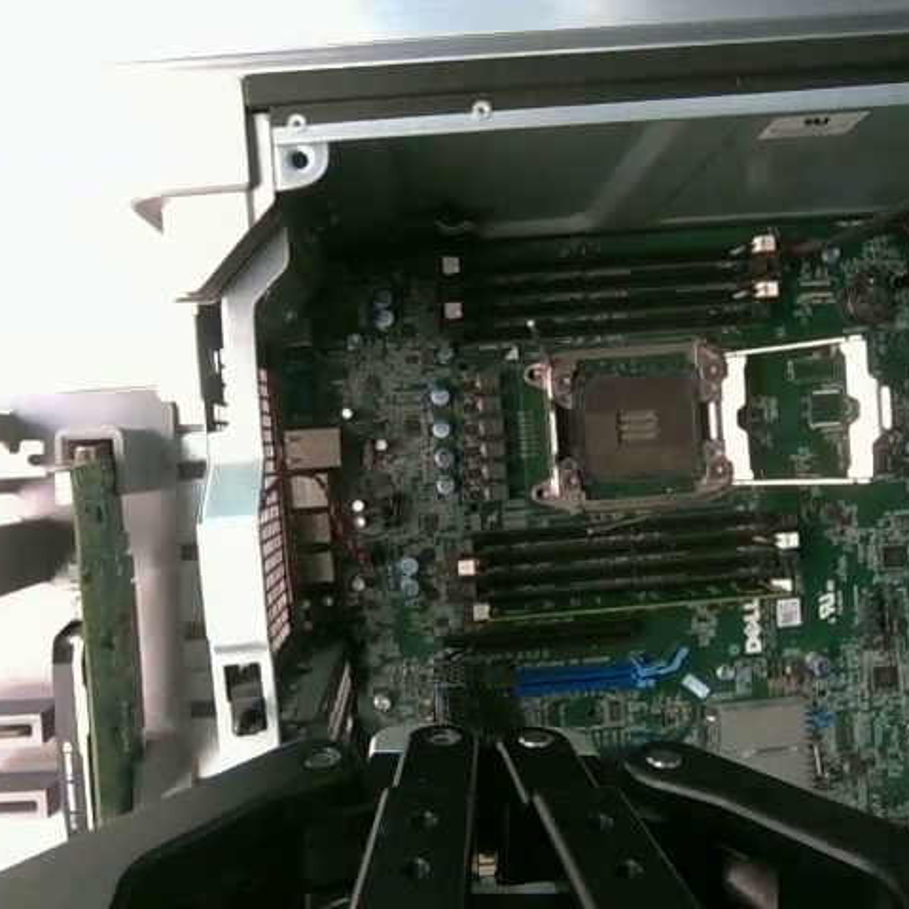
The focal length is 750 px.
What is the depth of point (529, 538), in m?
0.349
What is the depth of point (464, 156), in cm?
25.2
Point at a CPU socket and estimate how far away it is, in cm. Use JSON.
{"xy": [633, 411], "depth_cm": 35.0}
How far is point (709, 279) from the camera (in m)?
0.348
